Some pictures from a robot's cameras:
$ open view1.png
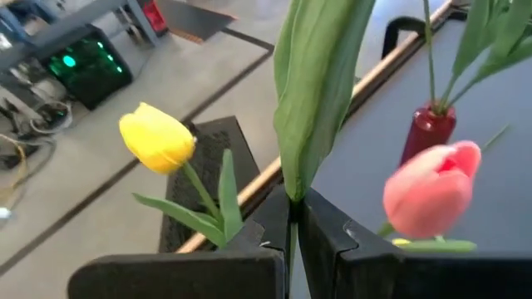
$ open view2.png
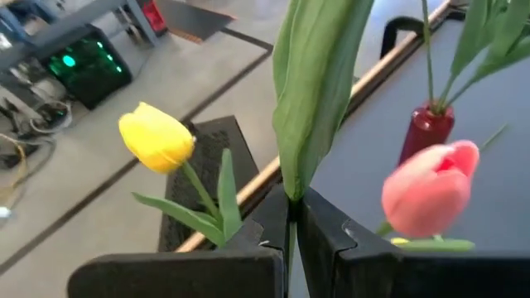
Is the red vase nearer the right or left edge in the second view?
right
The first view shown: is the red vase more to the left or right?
right
